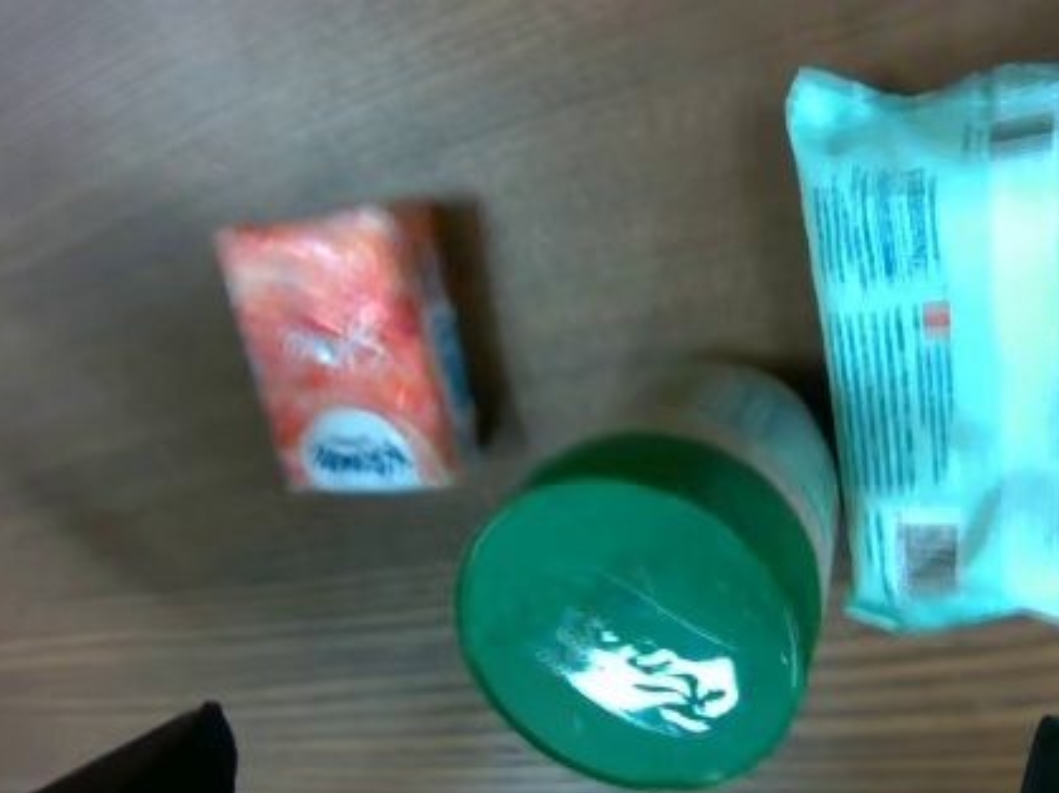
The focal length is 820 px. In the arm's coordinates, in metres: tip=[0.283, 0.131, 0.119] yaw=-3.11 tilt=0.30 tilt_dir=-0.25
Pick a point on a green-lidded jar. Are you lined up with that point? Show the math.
Green-lidded jar: at (645, 569)
Spot straight below the gripper: (708, 574)
Error right in the picture: about -0.011 m
Error up in the picture: about 0.000 m
Picture right, in the arm's axes = (cos(yaw), sin(yaw)) = (cos(-3.11), sin(-3.11)) = (-1.000, -0.032)
Picture up, in the arm's axes = (-sin(yaw), cos(yaw)) = (0.032, -1.000)
Move = error right * picture right + error up * picture up = -0.011 * (-1.000, -0.032) + 0.000 * (0.032, -1.000) = (0.011, 0.000) m
Goal = tip + move = (0.283, 0.131) + (0.011, 0.000) = (0.294, 0.131) m
Length of the move = sqrt(0.011^2 + 0.000^2) = 0.011 m
Lined up (within 0.02 m)? 0.011 < 0.02, so yes
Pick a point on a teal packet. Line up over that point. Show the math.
Teal packet: at (1009, 193)
Spot straight below the gripper: (708, 574)
Error right in the picture: about 0.043 m
Error up in the picture: about 0.060 m
Picture right, in the arm's axes = (cos(yaw), sin(yaw)) = (cos(-3.11), sin(-3.11)) = (-1.000, -0.032)
Picture up, in the arm's axes = (-sin(yaw), cos(yaw)) = (0.032, -1.000)
Move = error right * picture right + error up * picture up = 0.043 * (-1.000, -0.032) + 0.060 * (0.032, -1.000) = (-0.041, -0.061) m
Goal = tip + move = (0.283, 0.131) + (-0.041, -0.061) = (0.242, 0.070) m
Length of the move = sqrt((-0.041)^2 + (-0.061)^2) = 0.073 m
Already lined up (within 0.02 m)? 0.073 >= 0.02, so no
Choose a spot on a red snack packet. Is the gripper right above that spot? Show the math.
Red snack packet: at (342, 306)
Spot straight below the gripper: (708, 574)
Error right in the picture: about -0.106 m
Error up in the picture: about 0.030 m
Picture right, in the arm's axes = (cos(yaw), sin(yaw)) = (cos(-3.11), sin(-3.11)) = (-1.000, -0.032)
Picture up, in the arm's axes = (-sin(yaw), cos(yaw)) = (0.032, -1.000)
Move = error right * picture right + error up * picture up = -0.106 * (-1.000, -0.032) + 0.030 * (0.032, -1.000) = (0.107, -0.027) m
Goal = tip + move = (0.283, 0.131) + (0.107, -0.027) = (0.390, 0.104) m
Length of the move = sqrt(0.107^2 + (-0.027)^2) = 0.110 m
Lined up (within 0.02 m)? 0.110 >= 0.02, so no
